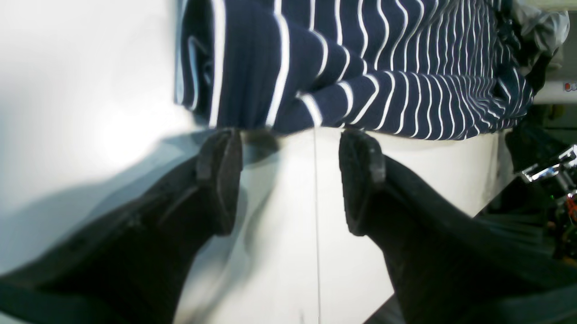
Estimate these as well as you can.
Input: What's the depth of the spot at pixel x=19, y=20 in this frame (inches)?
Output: 3.0 in
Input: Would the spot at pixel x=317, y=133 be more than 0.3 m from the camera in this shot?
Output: no
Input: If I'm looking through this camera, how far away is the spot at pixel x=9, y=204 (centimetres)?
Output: 7.8 cm
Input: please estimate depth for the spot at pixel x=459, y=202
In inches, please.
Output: 13.6 in
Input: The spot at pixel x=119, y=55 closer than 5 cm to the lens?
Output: no
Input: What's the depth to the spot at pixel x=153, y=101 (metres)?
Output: 0.103 m
